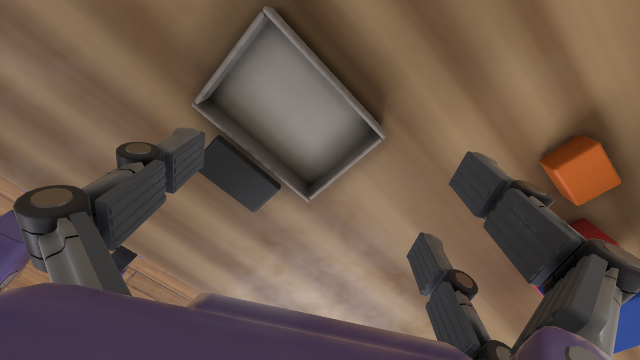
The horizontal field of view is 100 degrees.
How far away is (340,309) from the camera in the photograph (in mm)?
274

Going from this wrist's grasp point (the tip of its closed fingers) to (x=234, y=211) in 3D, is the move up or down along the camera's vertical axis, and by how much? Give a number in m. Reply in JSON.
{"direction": "down", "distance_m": 0.025}

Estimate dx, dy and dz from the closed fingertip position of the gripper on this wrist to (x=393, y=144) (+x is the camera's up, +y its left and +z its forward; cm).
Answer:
(2.4, -4.8, 3.8)

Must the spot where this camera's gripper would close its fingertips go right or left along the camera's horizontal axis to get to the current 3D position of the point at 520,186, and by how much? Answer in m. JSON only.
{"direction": "right", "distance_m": 0.076}

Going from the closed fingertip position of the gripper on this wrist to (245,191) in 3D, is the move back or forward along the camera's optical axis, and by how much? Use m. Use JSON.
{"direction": "forward", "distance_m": 0.034}

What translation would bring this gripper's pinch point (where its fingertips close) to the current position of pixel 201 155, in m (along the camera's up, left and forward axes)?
(0.013, 0.062, -0.010)

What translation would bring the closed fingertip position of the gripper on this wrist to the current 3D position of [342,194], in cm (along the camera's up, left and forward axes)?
(-1.1, -1.5, 5.9)

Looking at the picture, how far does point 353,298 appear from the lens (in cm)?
26.5

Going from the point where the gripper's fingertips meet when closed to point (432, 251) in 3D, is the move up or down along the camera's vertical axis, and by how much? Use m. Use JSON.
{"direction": "down", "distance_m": 0.039}

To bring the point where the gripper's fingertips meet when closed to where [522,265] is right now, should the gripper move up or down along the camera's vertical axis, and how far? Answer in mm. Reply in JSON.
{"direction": "down", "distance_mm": 28}

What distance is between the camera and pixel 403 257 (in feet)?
0.775

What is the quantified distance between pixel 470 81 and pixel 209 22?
6.17 inches

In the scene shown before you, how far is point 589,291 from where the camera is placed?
0.057 meters

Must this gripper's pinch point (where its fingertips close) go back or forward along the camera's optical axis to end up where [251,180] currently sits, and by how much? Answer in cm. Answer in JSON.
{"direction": "forward", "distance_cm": 3.0}

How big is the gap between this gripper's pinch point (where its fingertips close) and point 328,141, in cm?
4.4

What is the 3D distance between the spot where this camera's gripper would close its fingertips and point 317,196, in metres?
0.063

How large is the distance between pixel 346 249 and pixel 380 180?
72 mm

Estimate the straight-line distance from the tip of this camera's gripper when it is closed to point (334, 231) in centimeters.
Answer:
8.9

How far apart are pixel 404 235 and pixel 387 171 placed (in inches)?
2.49

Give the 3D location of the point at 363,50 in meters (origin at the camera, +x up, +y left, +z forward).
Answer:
(0.075, -0.025, 0.157)
